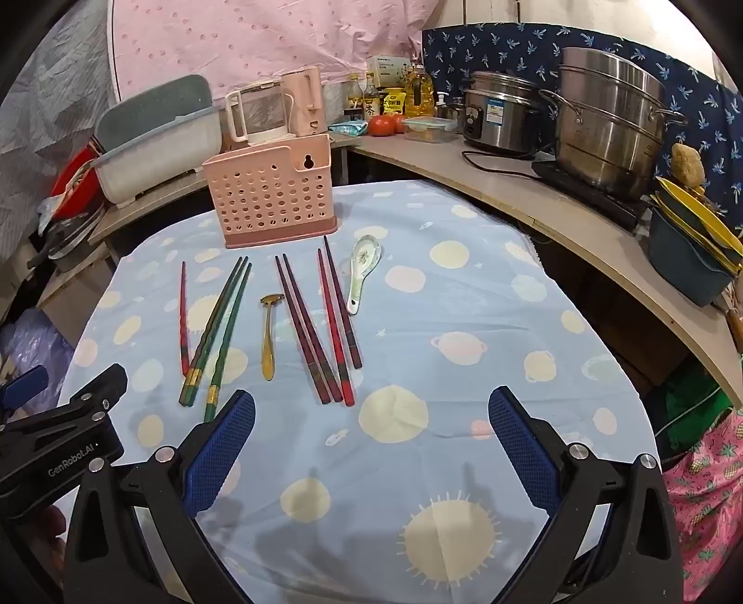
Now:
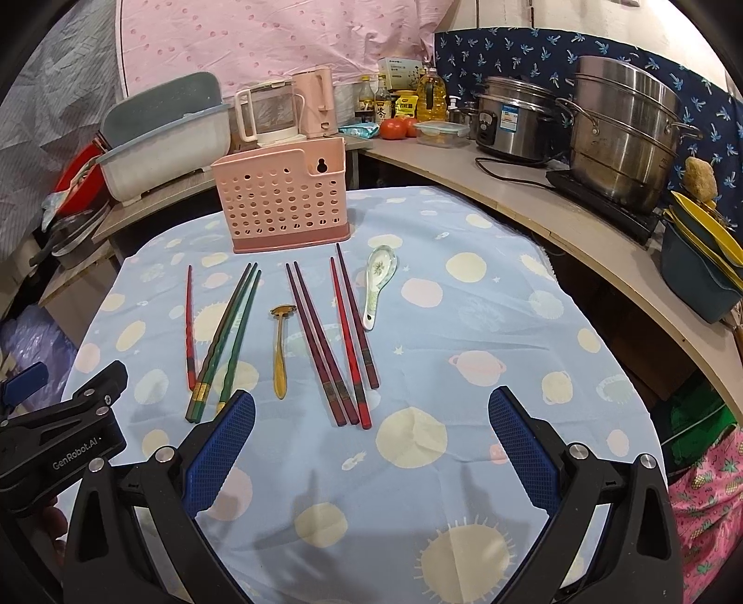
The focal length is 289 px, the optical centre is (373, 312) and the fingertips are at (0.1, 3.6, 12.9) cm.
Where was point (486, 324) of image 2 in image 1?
[468, 307]
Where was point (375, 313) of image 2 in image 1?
[359, 299]
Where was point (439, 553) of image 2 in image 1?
[422, 528]
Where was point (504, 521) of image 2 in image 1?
[487, 497]
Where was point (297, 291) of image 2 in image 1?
[285, 281]
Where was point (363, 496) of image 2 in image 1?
[346, 471]
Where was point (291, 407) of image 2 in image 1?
[278, 388]
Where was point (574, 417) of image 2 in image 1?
[557, 395]
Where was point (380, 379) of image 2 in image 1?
[363, 360]
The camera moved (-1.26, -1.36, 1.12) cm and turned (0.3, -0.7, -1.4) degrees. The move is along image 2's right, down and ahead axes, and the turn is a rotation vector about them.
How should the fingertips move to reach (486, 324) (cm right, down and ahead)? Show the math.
Same point in image 1: (468, 307)
Lens distortion: too large to triangulate
Estimated depth ~ 28.5 cm
Right of the camera ~ 11.8 cm
Down from the camera ~ 1.2 cm
From the fingertips = (right, down, depth) - fingertips = (11.8, 1.2, 28.5) - (0.1, 3.6, 12.9) = (11.7, -2.4, 15.6) cm
Between the fingers? no
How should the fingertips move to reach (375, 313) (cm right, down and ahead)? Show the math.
Same point in image 1: (359, 299)
Lens distortion: small
With the camera's turn undone = (359, 299) rotated by (-0.3, 0.7, 1.4) degrees = (363, 300)
Shift in y = 300 - 313 = -13 px
Pixels from centre = 300 - 312 = -12 px
Depth = (focal length * move down - pixels from centre * move ahead) / shift = (289 * (-1.36) - (-12) * 1.12) / (-13) = (-393.04 - (-13.44)) / (-13) = -379.6 / (-13) = 29.2 cm
Right of the camera = (x - centre x) * depth / focal length = (375 - 373) * 29.2 / 289 = 0.2 cm
Down from the camera = (y - centre y) * depth / focal length = (313 - 312) * 29.2 / 289 = 0.1 cm
From the fingertips = (right, down, depth) - fingertips = (0.2, 0.1, 29.2) - (0.1, 3.6, 12.9) = (0.1, -3.5, 16.3) cm
Between the fingers? no
